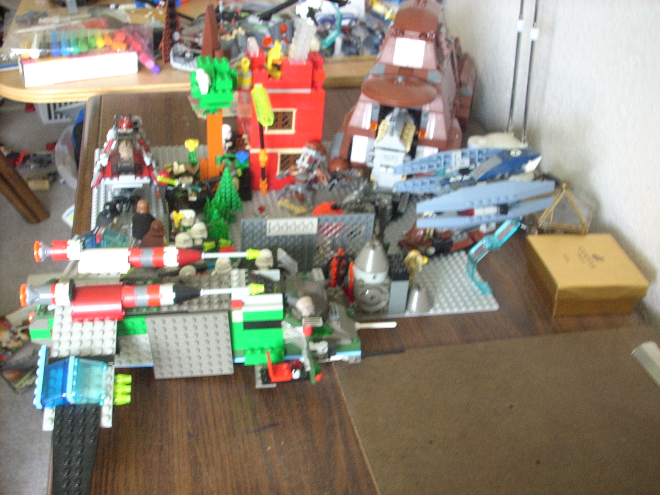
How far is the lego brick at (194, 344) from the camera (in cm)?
70.0
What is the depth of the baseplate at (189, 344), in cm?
70.0
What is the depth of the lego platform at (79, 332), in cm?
67.1
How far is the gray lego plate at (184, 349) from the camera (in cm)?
70.0
